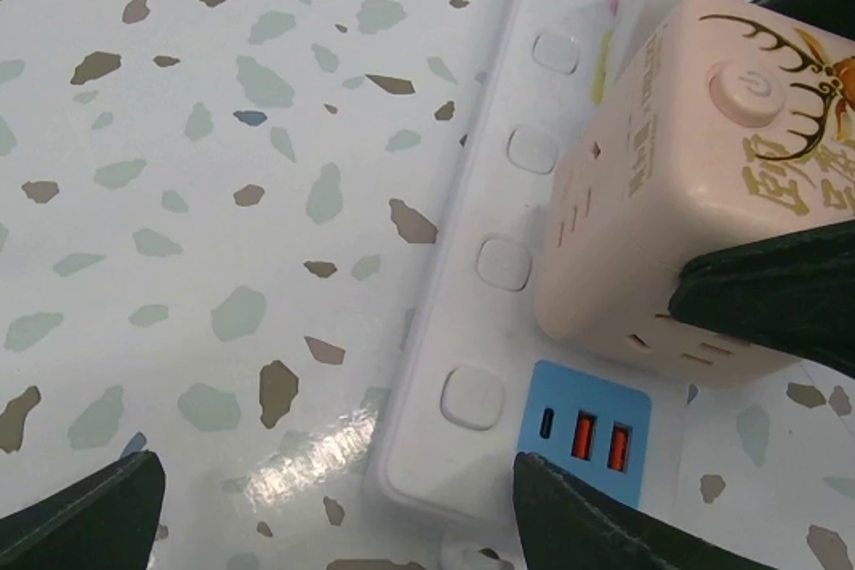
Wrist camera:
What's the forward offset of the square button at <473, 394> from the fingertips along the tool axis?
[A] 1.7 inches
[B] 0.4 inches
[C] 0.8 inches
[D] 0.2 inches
C
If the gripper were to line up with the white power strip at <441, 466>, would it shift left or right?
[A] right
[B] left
A
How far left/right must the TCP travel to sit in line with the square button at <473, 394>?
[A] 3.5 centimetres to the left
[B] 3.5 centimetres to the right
B
